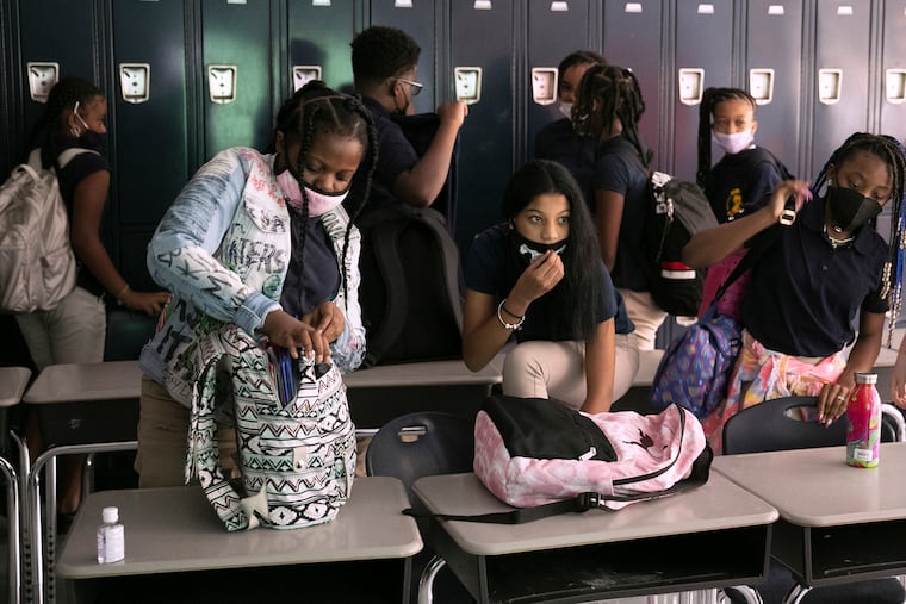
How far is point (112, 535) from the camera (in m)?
1.92
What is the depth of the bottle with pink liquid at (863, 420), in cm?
253.7
